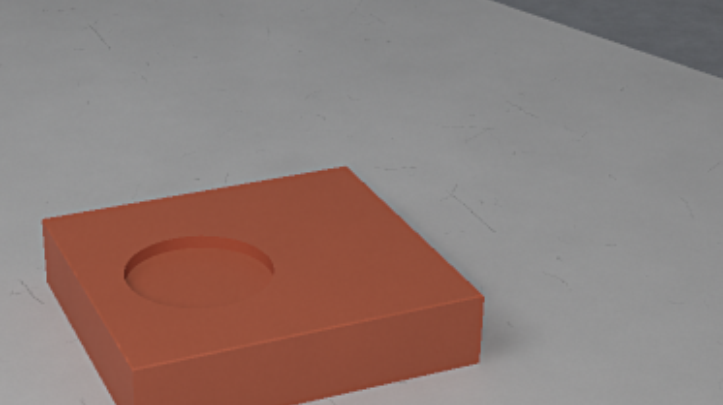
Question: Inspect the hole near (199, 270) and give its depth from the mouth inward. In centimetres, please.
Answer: 0.4

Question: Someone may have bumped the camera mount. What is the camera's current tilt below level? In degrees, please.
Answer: 26

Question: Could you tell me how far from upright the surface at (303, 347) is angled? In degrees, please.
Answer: 0

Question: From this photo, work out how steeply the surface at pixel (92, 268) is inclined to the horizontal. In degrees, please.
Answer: 0

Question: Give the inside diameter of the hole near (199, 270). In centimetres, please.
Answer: 4.3

